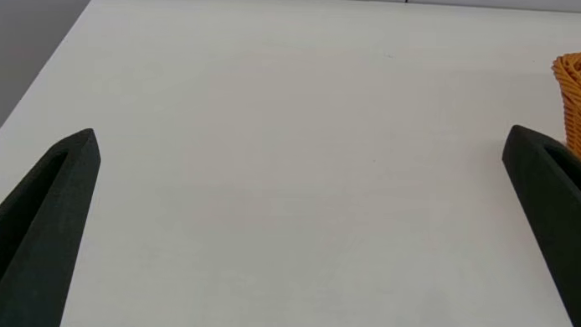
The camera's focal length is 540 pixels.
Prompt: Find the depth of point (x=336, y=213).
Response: 41.1cm

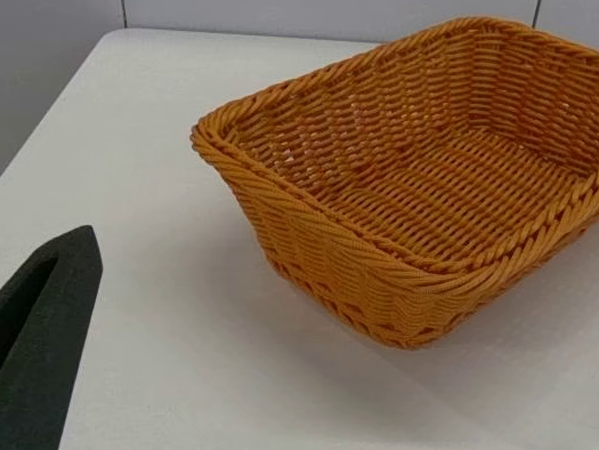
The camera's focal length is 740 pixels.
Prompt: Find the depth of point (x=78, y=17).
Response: 72.1cm

